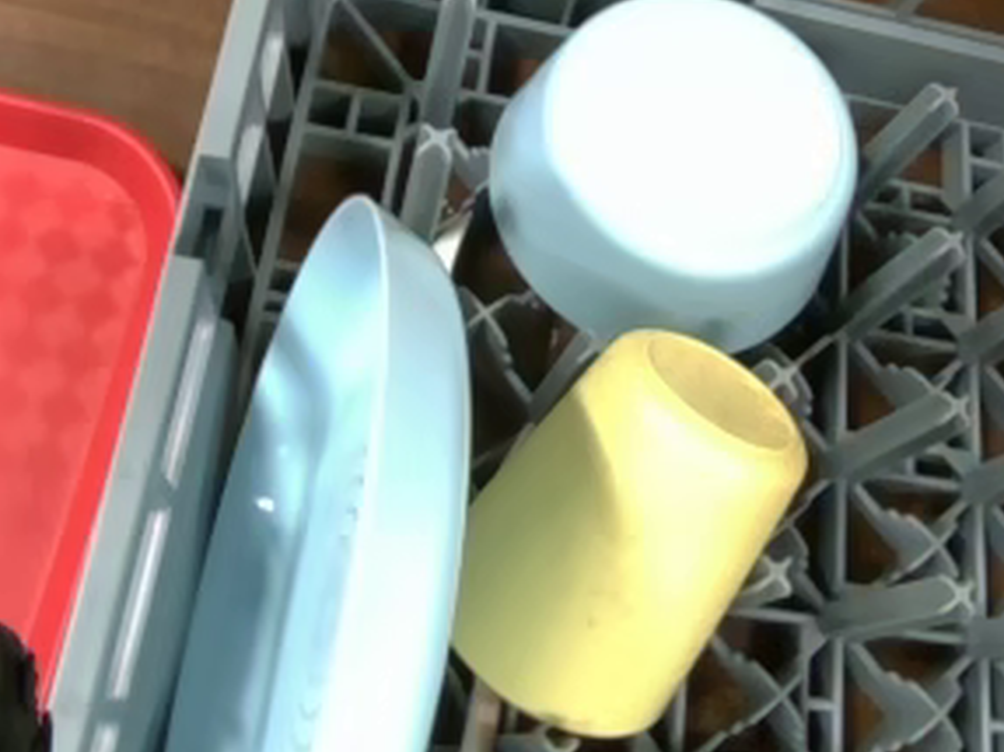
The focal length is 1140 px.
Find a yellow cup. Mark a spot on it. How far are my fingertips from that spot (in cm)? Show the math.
Where the fingertips would meet: pixel (574, 683), depth ≈ 9.5 cm
Yellow cup: pixel (631, 508), depth ≈ 26.3 cm
Ahead = object depth − fingertip depth = 26.3 − 9.5 = 16.8 cm
Right of the fingertips ≈ 1.3 cm
Down from the fingertips ≈ 2.1 cm
Total distance = √(ahead² + right² + down²) = √(16.8² + 1.3² + 2.1²) = 17.0 cm
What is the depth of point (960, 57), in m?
0.423
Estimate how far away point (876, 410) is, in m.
0.402
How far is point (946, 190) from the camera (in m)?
0.449
